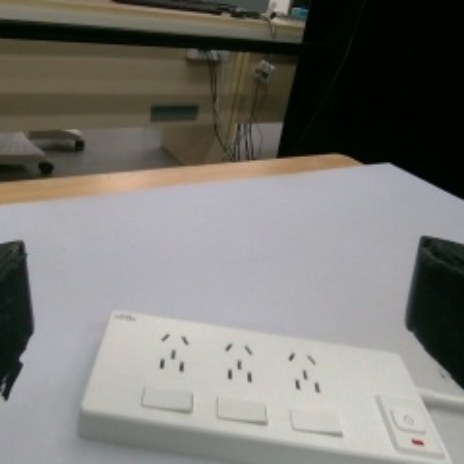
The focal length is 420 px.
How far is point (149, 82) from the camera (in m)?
1.53
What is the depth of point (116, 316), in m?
0.30
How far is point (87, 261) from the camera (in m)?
0.39
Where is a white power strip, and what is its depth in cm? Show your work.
Pixel: (203, 391)
Edge pixels: (92, 373), (434, 426)
Size in pixels = sqrt((434 - 92)^2 + (426 - 373)^2) = 346 px
True size ≈ 21.1 cm
Depth = focal length * true size / size in pixels = 420 * 21.1 / 346 = 25.6 cm
